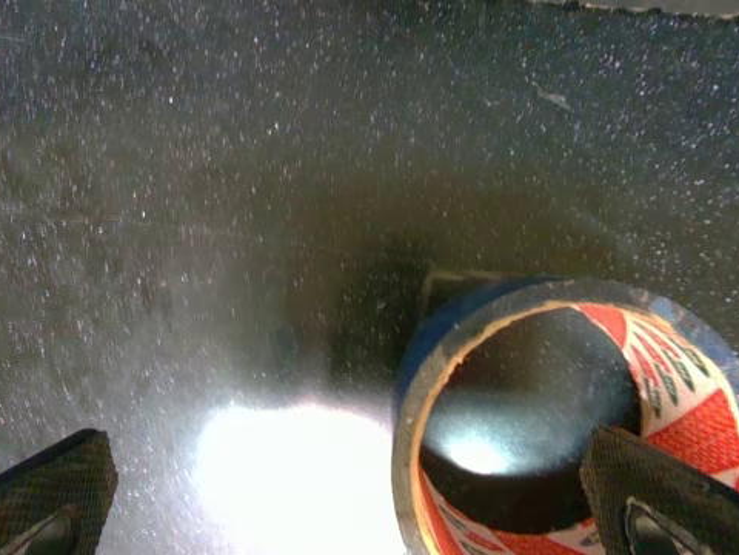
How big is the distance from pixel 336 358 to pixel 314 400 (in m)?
0.016

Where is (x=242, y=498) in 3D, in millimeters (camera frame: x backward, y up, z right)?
(-169, -75, -43)

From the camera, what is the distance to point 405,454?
0.115 meters

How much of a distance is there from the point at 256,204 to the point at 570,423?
0.126m

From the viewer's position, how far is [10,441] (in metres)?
0.173

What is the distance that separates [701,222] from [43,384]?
0.227 m

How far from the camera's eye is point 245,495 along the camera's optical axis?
16.9cm

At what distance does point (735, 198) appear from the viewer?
0.532 ft

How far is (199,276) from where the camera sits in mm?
171

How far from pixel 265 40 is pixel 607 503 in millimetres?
165

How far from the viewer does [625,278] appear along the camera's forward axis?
164mm

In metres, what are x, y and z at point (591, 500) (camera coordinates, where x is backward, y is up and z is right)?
(-0.099, -0.043, 0.043)

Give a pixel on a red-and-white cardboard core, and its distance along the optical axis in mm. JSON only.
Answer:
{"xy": [433, 359], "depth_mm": 116}

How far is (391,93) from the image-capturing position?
0.553 feet

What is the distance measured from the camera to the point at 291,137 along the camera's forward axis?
0.170m
